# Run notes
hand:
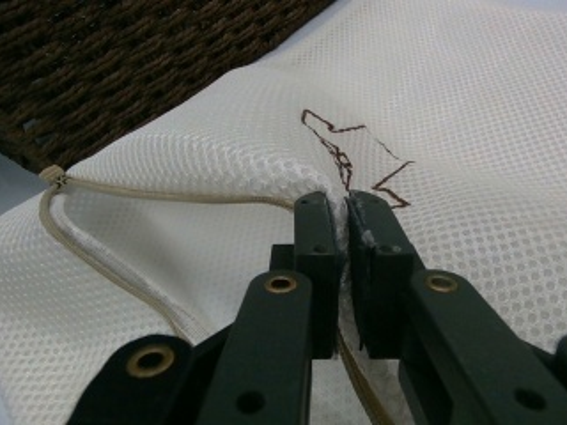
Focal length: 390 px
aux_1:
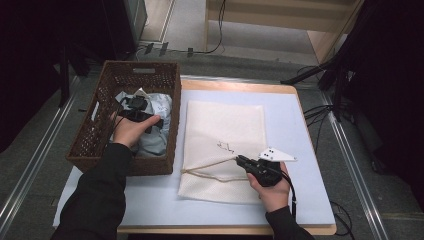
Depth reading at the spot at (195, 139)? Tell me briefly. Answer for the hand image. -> 15.2 cm from the camera.
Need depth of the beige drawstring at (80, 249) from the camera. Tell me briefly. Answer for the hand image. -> Approximately 16.4 cm.
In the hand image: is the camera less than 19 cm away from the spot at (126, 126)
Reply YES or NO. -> NO
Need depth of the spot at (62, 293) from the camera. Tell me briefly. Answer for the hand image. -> 16.9 cm, roughly.
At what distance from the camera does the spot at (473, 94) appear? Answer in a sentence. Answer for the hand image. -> It's 21.8 cm away.
